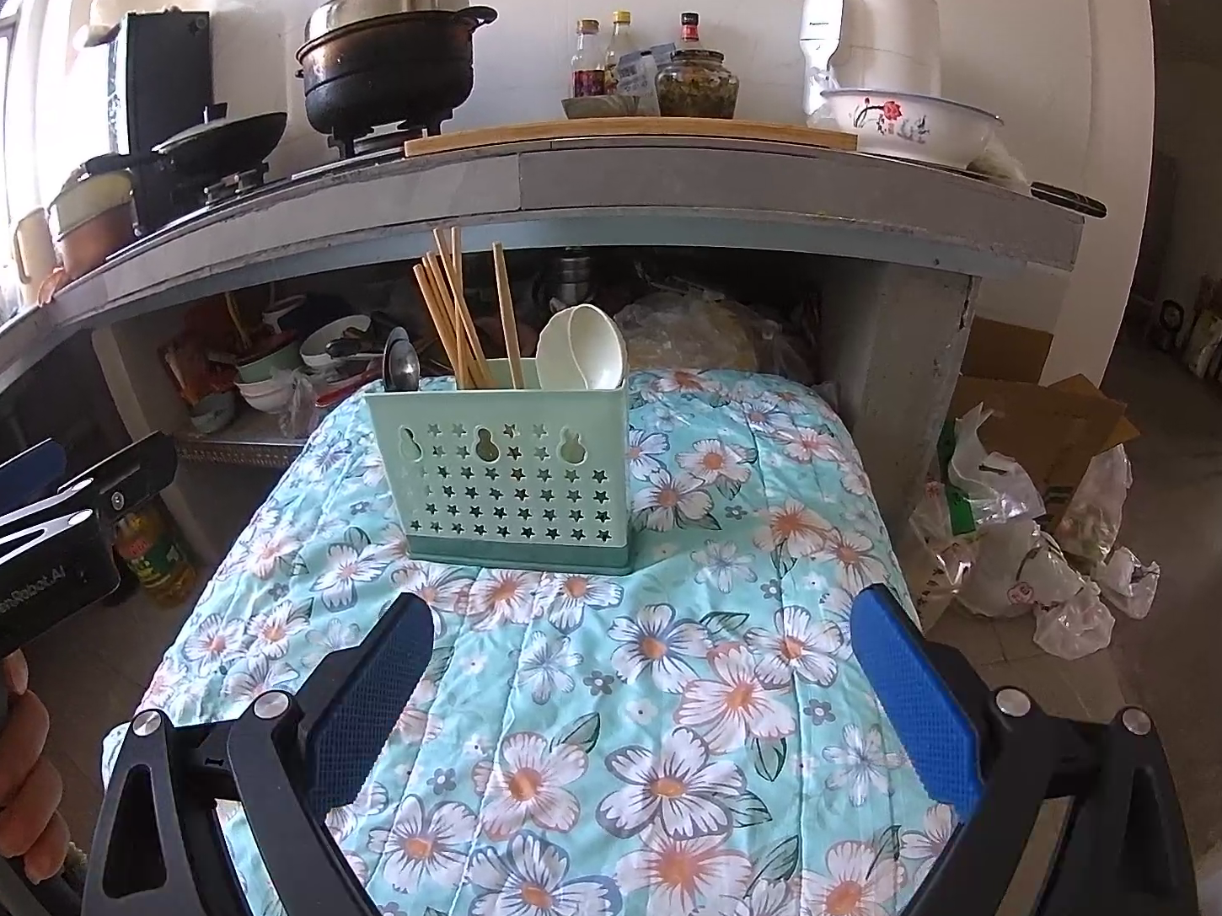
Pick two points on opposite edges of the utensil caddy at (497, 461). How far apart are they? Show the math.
Actual size ≈ 15.7 cm
Opposite edges: (497, 360), (497, 566)
Size in pixels = 566 - 360 = 206 px
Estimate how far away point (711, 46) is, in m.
0.75
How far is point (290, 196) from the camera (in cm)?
43.5
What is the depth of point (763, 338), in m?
0.74
